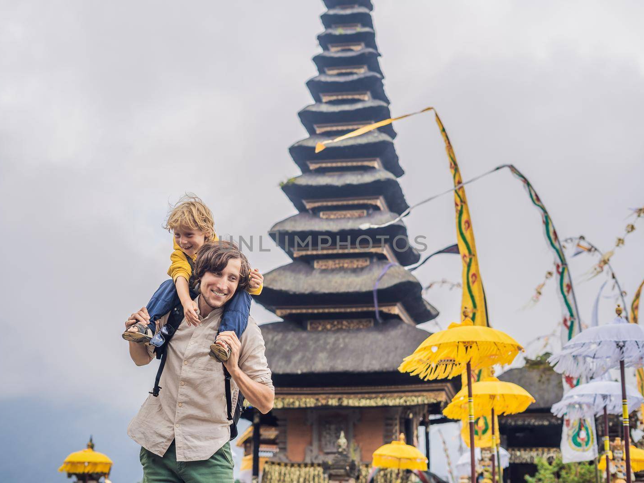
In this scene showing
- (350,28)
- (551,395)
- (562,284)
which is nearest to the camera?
(562,284)

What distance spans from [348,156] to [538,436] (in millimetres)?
10941

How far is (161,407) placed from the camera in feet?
11.3

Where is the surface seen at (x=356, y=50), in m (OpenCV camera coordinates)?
(1.25, -6.97, 28.34)

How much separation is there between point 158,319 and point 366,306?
732 inches

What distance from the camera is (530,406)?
79.2 ft

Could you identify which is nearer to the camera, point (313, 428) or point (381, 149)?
point (313, 428)

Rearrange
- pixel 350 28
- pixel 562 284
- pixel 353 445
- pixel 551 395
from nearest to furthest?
pixel 562 284, pixel 353 445, pixel 551 395, pixel 350 28

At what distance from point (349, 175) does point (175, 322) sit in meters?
21.5

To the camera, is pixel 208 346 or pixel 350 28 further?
pixel 350 28

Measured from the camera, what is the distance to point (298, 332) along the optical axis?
73.1 ft

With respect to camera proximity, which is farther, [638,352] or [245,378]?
[638,352]

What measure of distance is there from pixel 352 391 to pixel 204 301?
56.5 ft

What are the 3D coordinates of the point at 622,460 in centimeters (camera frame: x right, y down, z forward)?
(510, 371, 1318)

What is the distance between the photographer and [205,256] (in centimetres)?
354

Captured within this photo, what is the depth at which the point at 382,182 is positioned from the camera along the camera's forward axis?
952 inches

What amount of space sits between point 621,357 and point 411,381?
31.4 ft

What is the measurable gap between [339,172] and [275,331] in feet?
20.0

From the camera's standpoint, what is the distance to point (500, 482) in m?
14.9

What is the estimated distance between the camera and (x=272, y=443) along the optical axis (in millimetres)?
24749

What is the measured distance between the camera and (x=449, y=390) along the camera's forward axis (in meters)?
21.0

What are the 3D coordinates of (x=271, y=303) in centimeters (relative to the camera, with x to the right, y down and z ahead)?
(-149, 184, 2284)

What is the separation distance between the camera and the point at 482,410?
14315 mm
